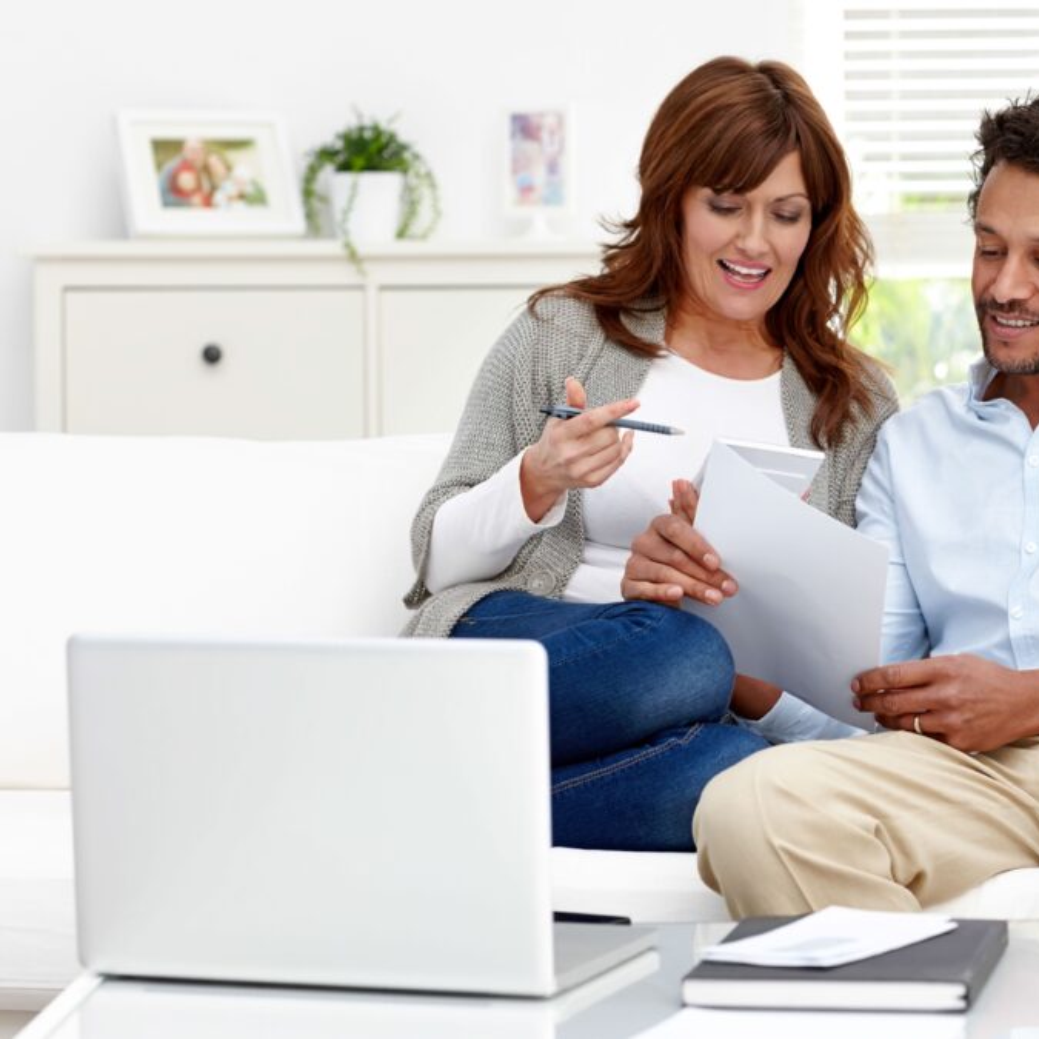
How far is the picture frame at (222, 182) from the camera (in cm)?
656.0
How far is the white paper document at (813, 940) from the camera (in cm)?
393.8
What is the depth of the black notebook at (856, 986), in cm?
385.6
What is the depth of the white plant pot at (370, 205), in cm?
652.1
